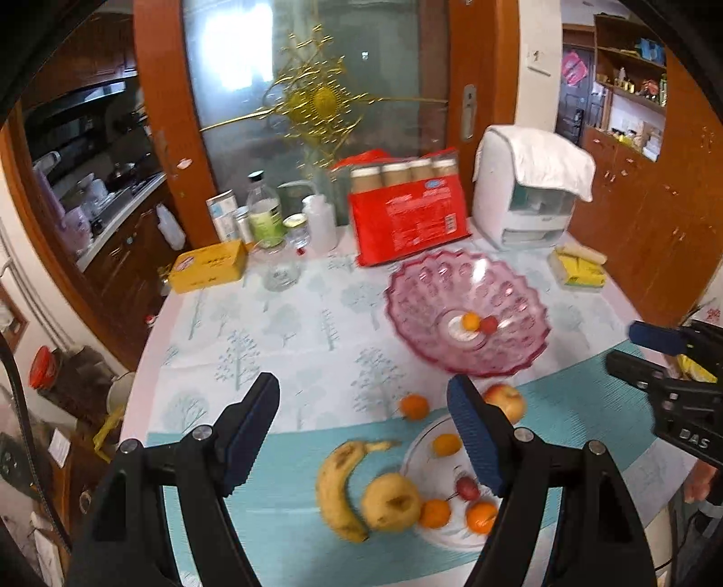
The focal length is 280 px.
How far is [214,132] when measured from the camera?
1.644 feet

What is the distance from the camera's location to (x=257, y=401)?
0.09 metres

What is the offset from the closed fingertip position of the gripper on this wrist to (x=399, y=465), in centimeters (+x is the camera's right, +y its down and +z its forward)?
(5.2, 17.3, 18.7)

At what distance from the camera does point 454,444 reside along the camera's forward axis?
30.8cm

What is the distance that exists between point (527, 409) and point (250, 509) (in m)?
0.42

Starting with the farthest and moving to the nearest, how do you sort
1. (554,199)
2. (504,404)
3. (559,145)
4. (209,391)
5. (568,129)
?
(568,129) → (554,199) → (559,145) → (209,391) → (504,404)

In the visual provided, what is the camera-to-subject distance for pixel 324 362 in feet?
1.43

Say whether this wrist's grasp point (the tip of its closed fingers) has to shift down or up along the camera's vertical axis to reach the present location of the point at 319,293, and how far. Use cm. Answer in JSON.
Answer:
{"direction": "up", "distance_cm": 6.0}

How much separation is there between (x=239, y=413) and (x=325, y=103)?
2.126 ft

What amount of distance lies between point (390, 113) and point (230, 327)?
0.60 m

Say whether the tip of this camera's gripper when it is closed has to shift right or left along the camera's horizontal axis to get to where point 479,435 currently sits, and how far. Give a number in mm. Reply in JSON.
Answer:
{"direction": "right", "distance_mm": 41}

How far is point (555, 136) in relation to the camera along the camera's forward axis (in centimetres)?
44.1

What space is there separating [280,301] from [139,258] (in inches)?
52.63

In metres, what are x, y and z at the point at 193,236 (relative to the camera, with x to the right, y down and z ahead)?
(-0.485, -0.203, 0.690)

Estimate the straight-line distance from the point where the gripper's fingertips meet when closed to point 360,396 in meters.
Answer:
0.28

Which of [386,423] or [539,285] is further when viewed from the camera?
[539,285]

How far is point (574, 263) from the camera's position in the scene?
1.629 ft

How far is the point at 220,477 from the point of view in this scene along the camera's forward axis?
0.199 feet

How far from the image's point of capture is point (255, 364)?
435 mm

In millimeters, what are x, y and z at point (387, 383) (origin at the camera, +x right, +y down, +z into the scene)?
(41, 116, 404)

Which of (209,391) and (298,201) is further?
(298,201)

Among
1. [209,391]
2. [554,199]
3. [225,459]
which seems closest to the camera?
[225,459]

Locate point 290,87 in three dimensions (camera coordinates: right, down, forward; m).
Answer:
(-0.157, -0.493, 0.469)

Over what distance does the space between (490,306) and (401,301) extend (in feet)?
0.59

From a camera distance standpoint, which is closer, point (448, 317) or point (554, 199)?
point (448, 317)

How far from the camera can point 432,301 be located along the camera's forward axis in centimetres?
49.6

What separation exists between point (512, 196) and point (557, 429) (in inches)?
18.28
